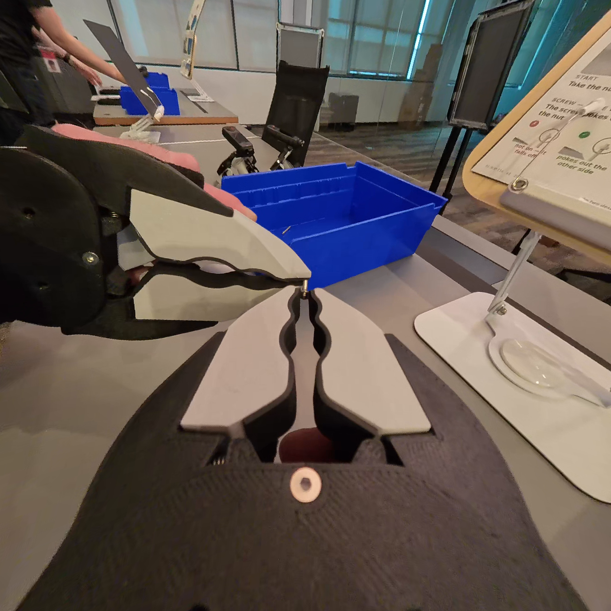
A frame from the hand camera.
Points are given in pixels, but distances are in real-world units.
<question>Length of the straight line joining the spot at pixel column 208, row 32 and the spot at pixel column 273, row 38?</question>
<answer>The actual distance between the spot at pixel column 208, row 32 and the spot at pixel column 273, row 38 is close to 0.99 m.</answer>
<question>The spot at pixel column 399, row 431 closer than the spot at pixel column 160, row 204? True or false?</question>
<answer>true</answer>
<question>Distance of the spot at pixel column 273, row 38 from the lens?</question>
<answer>The picture puts the spot at pixel column 273, row 38 at a depth of 4.01 m.</answer>
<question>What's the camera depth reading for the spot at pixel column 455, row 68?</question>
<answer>From the viewpoint of this photo, the spot at pixel column 455, row 68 is 4.88 m away.</answer>
